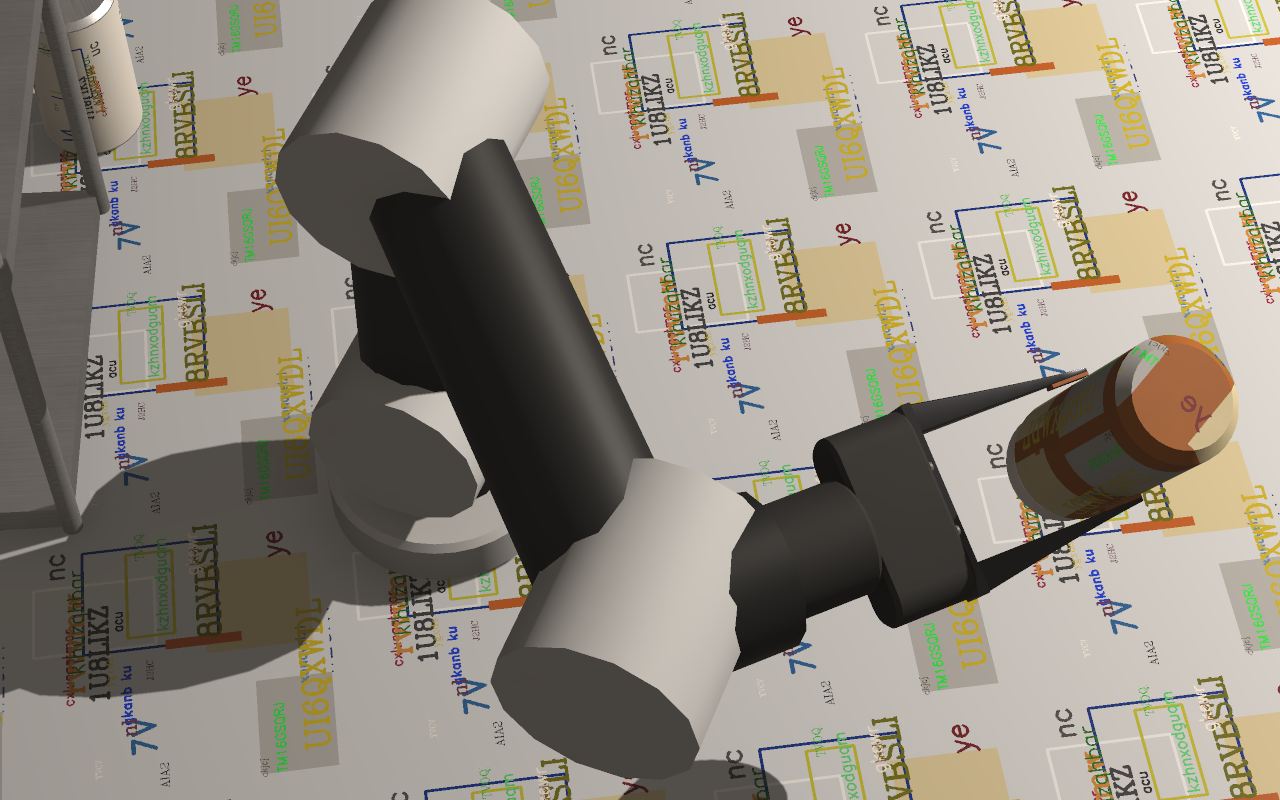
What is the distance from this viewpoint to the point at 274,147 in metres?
1.89

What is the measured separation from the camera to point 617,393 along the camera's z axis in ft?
4.51

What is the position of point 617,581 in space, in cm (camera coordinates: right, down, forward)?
(-1.0, 8.4, 130.0)

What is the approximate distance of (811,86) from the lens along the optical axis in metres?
1.91

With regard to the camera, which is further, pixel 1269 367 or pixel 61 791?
pixel 1269 367

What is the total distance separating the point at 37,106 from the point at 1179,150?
0.77m

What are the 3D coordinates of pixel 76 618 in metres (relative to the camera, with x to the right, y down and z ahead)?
(-0.332, 0.129, 1.664)

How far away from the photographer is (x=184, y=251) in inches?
72.19

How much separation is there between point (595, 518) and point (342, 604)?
379mm

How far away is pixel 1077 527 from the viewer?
1415mm

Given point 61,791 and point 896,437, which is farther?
point 61,791

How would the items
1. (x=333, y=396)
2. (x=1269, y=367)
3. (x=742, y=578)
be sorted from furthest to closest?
(x=1269, y=367) > (x=333, y=396) > (x=742, y=578)

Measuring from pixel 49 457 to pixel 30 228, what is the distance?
0.793 feet

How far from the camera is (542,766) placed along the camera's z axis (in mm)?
1598

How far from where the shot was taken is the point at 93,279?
71.52 inches

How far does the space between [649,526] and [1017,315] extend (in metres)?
0.54

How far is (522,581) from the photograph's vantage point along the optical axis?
1.67 m
